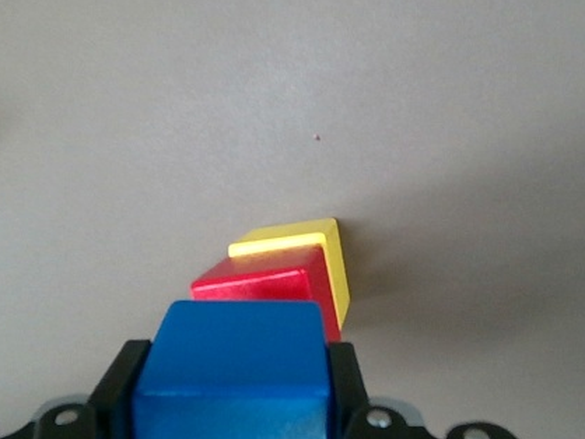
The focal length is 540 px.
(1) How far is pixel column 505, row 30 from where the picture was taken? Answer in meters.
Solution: 0.272 m
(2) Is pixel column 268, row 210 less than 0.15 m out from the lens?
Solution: no
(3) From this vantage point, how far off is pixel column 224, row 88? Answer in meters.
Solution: 0.303 m
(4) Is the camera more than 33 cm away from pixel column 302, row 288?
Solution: no
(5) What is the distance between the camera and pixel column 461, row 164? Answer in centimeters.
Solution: 28.6 cm
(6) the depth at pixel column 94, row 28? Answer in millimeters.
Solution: 312 mm
